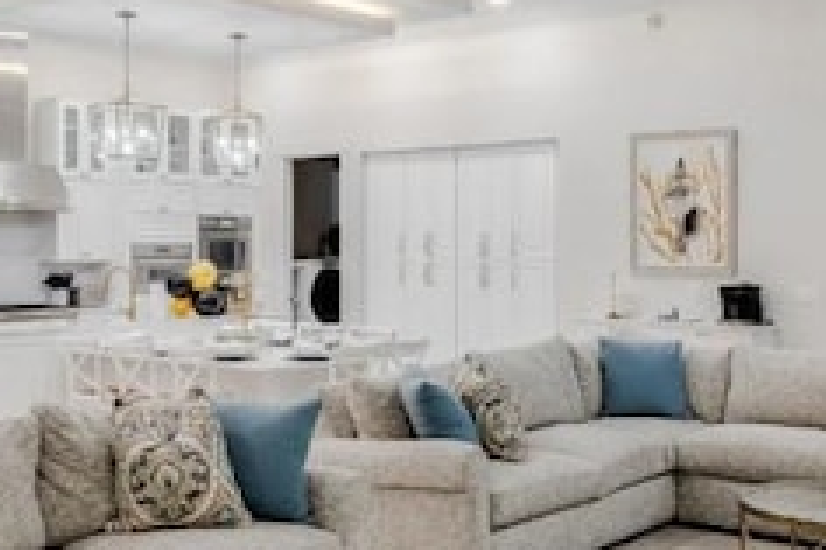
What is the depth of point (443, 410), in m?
4.68
